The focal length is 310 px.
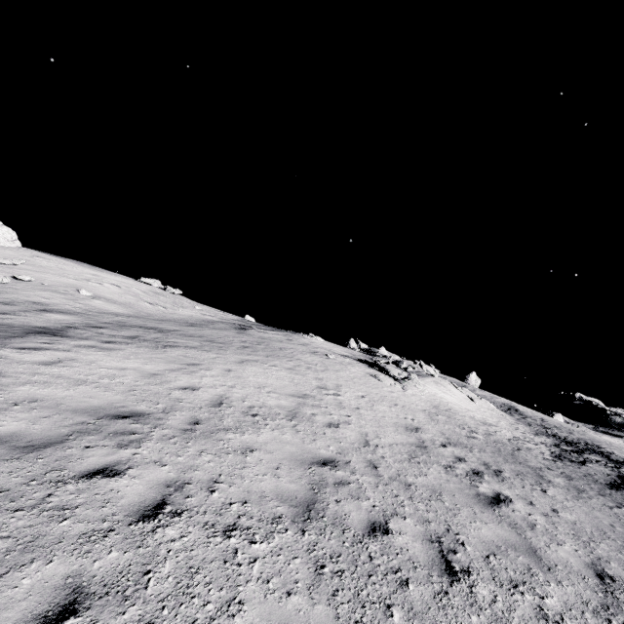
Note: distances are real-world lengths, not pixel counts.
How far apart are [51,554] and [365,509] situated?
425 centimetres

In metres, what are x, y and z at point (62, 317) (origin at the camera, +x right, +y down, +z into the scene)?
(-9.76, 0.21, 12.22)

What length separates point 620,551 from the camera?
6395mm

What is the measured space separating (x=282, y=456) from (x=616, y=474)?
16.3m

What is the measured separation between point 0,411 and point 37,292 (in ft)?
37.7

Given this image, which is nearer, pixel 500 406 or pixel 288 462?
pixel 288 462

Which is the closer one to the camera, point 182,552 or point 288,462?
point 182,552

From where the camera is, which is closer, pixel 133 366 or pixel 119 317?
pixel 133 366

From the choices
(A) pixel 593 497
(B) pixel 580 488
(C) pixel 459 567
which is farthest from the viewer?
(B) pixel 580 488

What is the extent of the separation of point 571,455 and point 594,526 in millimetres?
10927

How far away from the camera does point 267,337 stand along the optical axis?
19.4m

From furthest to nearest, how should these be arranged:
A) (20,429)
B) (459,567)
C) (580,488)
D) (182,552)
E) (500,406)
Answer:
(500,406) → (580,488) → (20,429) → (459,567) → (182,552)

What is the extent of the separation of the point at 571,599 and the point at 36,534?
696 centimetres

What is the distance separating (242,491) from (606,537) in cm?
814

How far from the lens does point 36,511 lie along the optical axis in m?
3.48

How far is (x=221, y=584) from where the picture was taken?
322cm

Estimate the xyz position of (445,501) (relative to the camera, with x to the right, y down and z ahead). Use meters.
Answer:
(2.74, 3.90, 6.42)

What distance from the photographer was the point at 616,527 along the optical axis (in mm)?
7555

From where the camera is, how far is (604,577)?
17.4 ft

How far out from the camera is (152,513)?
12.8ft

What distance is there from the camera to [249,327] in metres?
23.0

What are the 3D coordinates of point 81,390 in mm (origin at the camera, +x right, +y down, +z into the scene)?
(-4968, 1691, 6723)

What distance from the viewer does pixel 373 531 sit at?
477 centimetres
